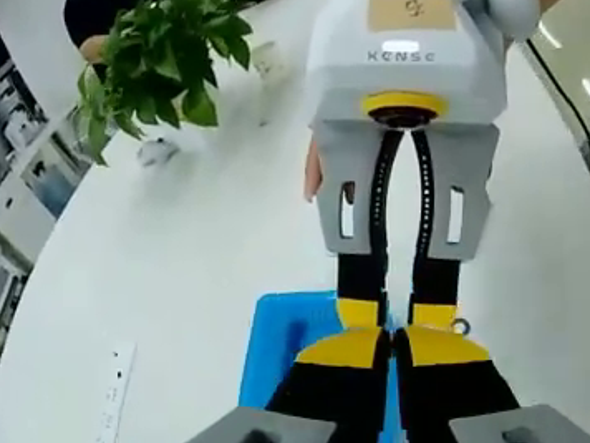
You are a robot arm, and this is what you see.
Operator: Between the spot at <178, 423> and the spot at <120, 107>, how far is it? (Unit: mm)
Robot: 480mm
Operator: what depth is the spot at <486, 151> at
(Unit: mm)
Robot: 134mm
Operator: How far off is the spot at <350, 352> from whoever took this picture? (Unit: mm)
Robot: 96mm
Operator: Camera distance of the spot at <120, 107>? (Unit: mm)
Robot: 532mm
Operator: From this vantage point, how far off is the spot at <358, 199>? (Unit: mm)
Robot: 159mm
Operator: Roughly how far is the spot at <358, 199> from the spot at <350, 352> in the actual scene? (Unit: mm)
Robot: 81mm
